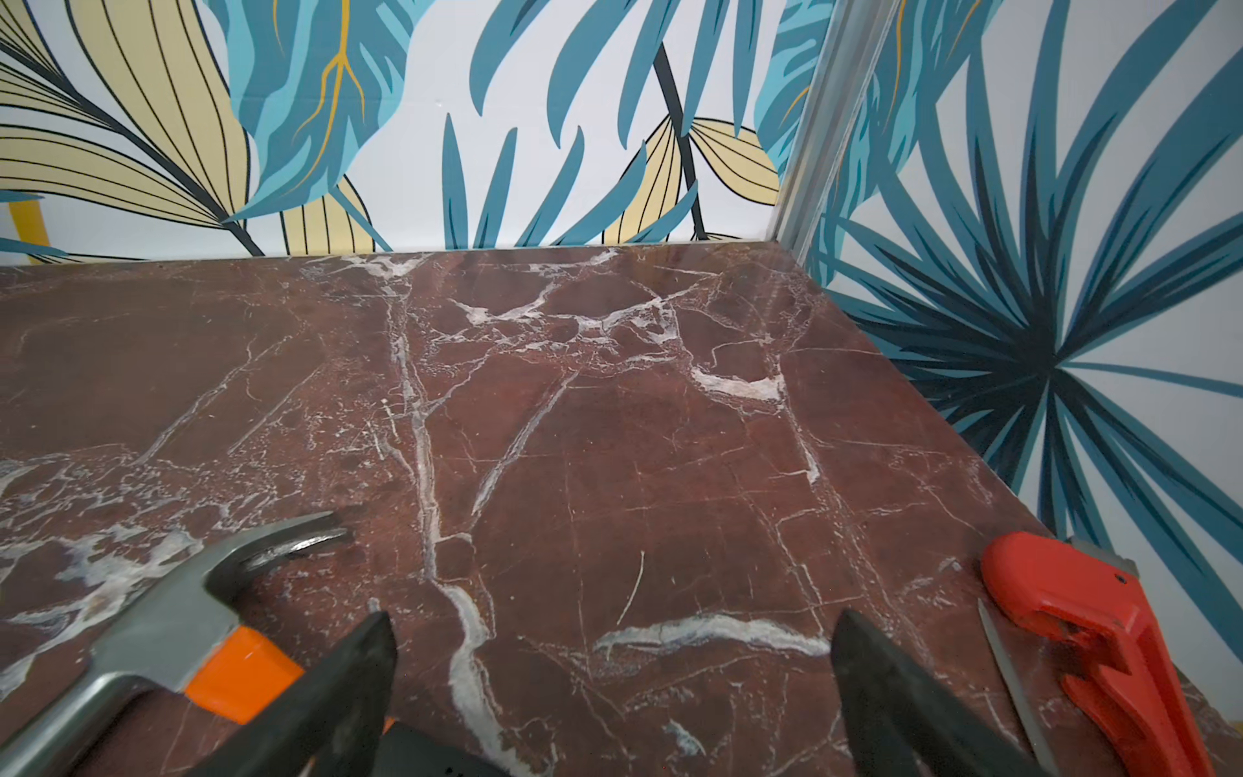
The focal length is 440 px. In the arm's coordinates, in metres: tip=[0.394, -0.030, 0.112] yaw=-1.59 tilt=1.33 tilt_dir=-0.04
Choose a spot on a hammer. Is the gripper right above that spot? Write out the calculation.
Hammer: pixel (179, 643)
Going straight down, the gripper lands at: (593, 753)
Error right in the image ≈ -0.152 m
Error up in the image ≈ 0.023 m
Image right, in the arm's axes = (cos(yaw), sin(yaw)) = (cos(-1.59), sin(-1.59)) = (-0.019, -1.000)
Image up, in the arm's axes = (-sin(yaw), cos(yaw)) = (1.000, -0.019)
Move = error right * image right + error up * image up = -0.152 * (-0.019, -1.000) + 0.023 * (1.000, -0.019) = (0.026, 0.152) m
Goal = tip + move = (0.394, -0.030) + (0.026, 0.152) = (0.420, 0.122) m
Length of the move = sqrt(0.026^2 + 0.152^2) = 0.154 m
Lined up (within 0.02 m)? 0.154 >= 0.02, so no
